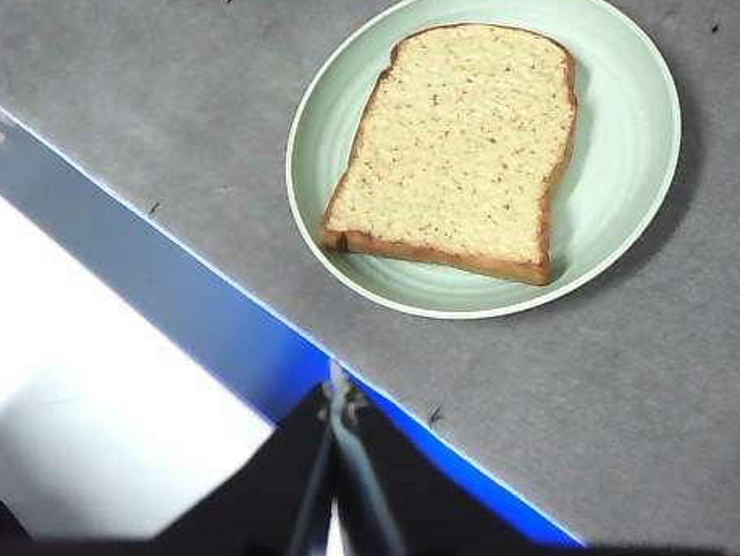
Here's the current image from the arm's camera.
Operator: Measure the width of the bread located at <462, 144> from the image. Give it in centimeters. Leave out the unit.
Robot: 11.0
